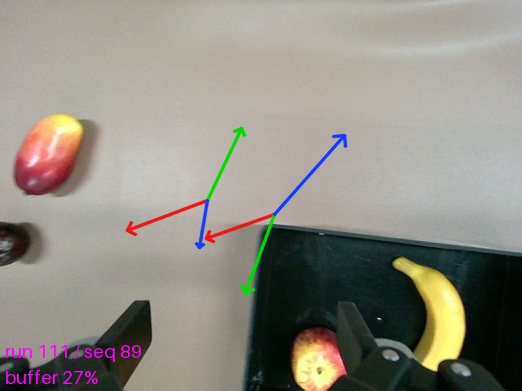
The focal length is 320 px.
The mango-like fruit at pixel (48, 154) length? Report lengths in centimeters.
12.0
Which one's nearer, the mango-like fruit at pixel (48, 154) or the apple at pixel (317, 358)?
apple
